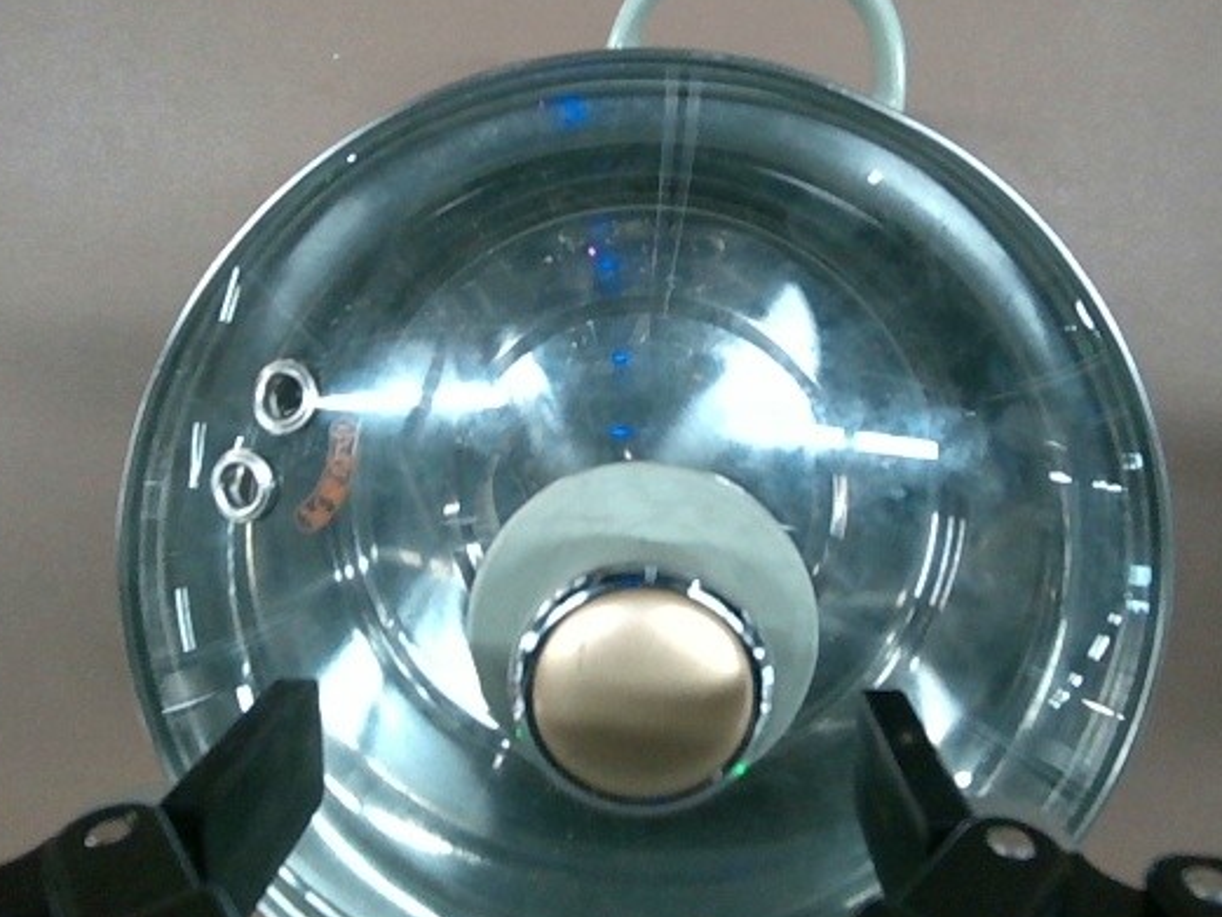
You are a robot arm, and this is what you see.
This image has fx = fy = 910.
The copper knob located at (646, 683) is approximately 1.4 inches in width.
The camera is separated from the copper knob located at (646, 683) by 5.8 inches.
